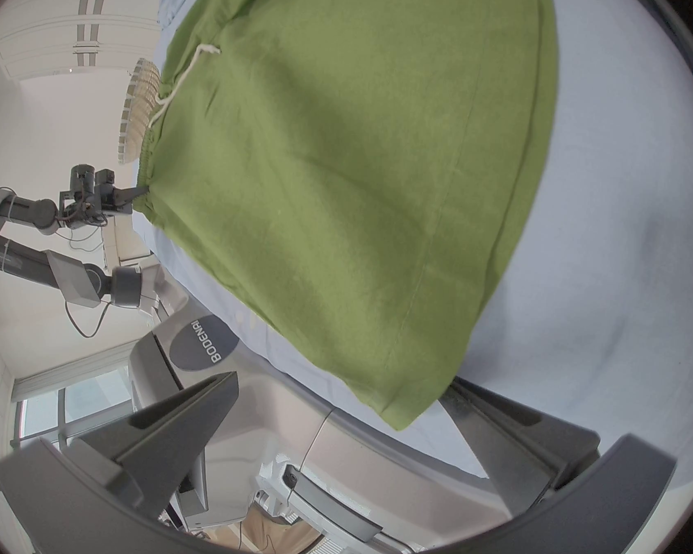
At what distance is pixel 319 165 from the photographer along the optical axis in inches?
3.35

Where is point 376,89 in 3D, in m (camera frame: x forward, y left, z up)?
(0.066, -0.013, 0.073)

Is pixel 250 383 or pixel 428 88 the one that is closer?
pixel 428 88

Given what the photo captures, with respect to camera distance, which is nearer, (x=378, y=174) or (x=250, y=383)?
(x=378, y=174)

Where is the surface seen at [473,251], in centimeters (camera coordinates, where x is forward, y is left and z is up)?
(6.4, -4.1, 0.8)

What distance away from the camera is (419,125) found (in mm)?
63

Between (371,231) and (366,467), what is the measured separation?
14.1cm

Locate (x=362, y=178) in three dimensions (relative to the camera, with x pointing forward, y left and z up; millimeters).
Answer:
(80, -7, 39)

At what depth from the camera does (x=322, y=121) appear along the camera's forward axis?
0.082 m

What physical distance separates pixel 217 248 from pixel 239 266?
3.1 centimetres

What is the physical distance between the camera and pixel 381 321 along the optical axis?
0.273 ft

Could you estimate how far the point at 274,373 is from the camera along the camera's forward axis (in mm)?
153

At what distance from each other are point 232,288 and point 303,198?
9.6cm

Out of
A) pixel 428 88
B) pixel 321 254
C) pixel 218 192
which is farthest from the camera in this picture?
pixel 218 192

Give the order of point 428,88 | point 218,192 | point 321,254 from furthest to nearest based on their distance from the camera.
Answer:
point 218,192, point 321,254, point 428,88

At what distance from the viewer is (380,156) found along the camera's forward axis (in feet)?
0.243

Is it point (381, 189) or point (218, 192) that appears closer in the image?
point (381, 189)

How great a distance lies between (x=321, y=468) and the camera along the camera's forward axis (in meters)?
0.119

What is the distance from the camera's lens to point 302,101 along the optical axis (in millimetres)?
83

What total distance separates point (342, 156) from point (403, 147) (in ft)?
0.085

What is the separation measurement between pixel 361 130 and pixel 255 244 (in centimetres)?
8.8

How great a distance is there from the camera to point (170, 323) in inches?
7.62

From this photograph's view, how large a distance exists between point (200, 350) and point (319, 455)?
14.6cm
